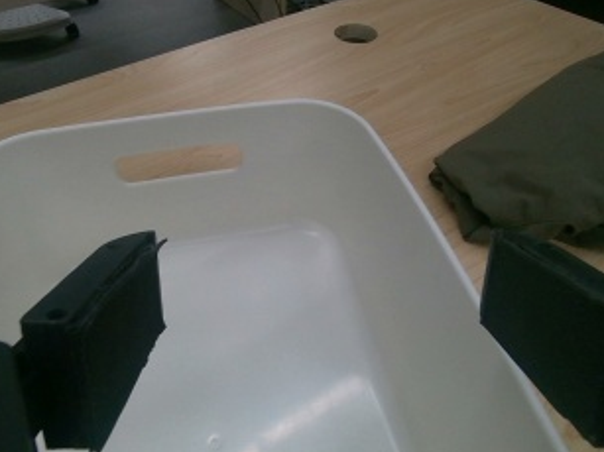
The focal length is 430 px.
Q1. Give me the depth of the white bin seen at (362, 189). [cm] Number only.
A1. 23.5

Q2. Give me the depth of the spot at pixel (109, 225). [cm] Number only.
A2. 25.5

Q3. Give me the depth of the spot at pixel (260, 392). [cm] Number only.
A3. 22.1

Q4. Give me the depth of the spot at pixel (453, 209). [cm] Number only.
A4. 31.1

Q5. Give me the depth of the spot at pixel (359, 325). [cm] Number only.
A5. 24.9

